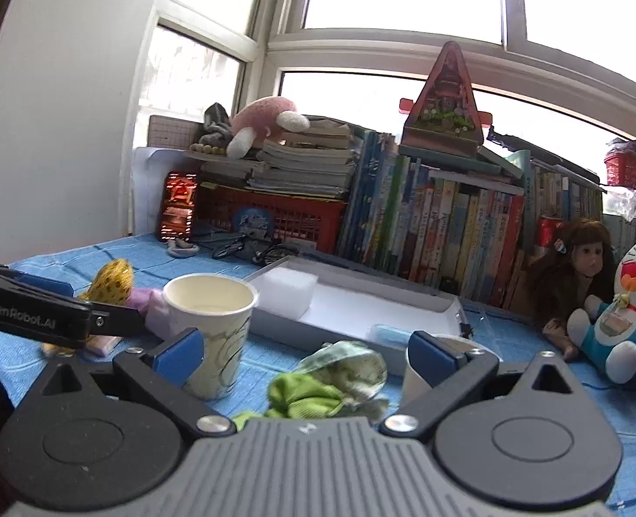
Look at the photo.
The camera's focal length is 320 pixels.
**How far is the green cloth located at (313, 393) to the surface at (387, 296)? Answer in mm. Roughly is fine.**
348

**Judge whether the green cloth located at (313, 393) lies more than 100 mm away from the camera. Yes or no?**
Yes

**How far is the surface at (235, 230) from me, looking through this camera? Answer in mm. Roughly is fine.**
724

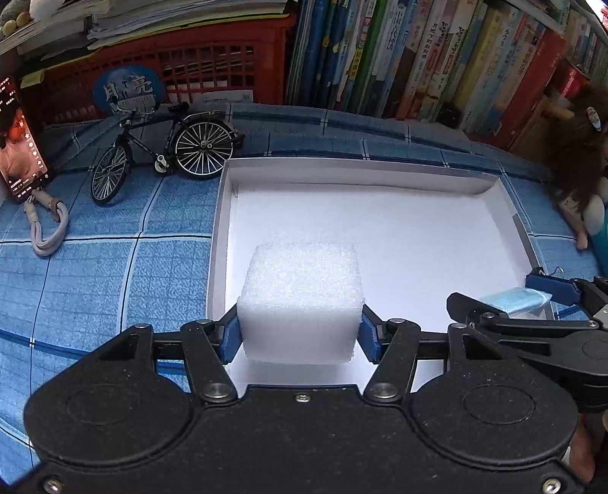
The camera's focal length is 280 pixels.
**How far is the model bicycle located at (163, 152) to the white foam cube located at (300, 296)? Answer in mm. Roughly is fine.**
227

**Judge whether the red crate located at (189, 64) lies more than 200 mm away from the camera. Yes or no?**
Yes

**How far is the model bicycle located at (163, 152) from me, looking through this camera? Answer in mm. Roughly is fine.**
259

